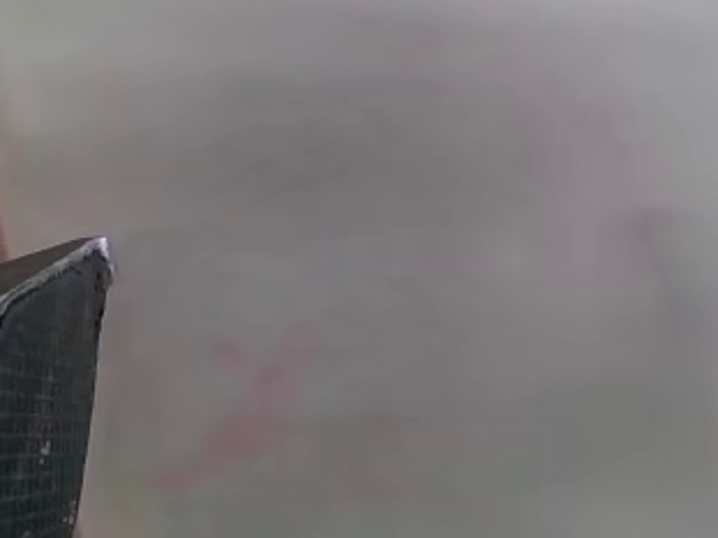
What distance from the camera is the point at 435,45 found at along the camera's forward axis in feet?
0.405

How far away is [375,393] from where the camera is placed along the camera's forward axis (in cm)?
10.6

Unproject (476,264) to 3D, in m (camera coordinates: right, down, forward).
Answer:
(0.015, -0.001, 0.114)

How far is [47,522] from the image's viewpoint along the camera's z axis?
0.080 meters

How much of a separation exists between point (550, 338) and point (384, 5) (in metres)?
0.050

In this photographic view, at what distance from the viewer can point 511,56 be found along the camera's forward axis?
12.6 centimetres

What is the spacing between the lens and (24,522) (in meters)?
0.073

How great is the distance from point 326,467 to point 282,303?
1.9cm

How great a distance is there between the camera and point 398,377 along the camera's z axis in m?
0.107

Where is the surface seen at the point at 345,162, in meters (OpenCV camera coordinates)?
(-0.002, -0.013, 0.114)

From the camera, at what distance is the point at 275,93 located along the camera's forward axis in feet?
0.376

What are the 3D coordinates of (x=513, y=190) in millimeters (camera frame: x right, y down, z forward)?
(20, -10, 119)

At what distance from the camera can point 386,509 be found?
0.335ft

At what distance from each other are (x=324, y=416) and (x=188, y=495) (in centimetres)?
1.7

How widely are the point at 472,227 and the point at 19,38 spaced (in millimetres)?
60

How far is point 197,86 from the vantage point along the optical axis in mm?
112

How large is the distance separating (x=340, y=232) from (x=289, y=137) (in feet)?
0.045
